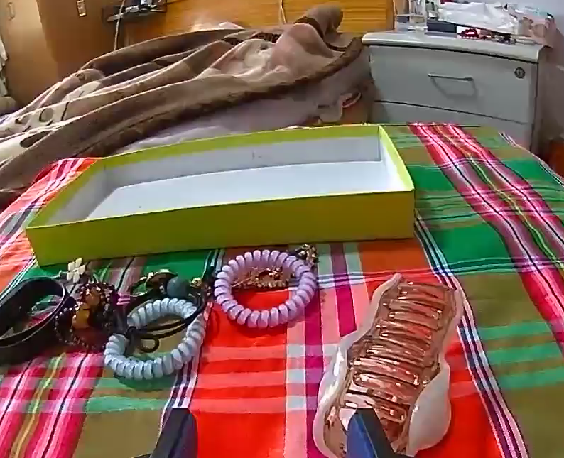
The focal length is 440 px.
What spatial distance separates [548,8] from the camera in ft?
3.305

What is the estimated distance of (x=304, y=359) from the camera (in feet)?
0.632

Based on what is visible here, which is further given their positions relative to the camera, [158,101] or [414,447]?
[158,101]

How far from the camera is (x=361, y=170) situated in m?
0.376

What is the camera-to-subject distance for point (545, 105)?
0.979m

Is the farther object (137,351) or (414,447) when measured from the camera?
(137,351)

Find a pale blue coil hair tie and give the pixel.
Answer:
[152,353]

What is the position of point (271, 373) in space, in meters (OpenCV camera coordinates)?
(-0.004, 0.064, 0.186)

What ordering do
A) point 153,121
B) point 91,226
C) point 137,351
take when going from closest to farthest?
1. point 137,351
2. point 91,226
3. point 153,121

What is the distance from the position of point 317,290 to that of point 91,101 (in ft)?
3.511

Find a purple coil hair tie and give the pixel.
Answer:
[266, 290]

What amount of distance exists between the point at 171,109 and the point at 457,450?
0.695 meters

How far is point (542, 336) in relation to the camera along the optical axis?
0.186 metres

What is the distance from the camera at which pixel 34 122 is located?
3.466ft

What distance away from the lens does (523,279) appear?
22.5cm

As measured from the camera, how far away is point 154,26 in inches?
73.94

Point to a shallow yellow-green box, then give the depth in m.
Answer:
[216, 236], 0.283 m

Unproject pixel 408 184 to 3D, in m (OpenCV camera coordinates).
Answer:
(0.081, -0.030, 0.273)

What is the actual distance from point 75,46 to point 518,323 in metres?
2.184

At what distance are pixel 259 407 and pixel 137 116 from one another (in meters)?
0.638
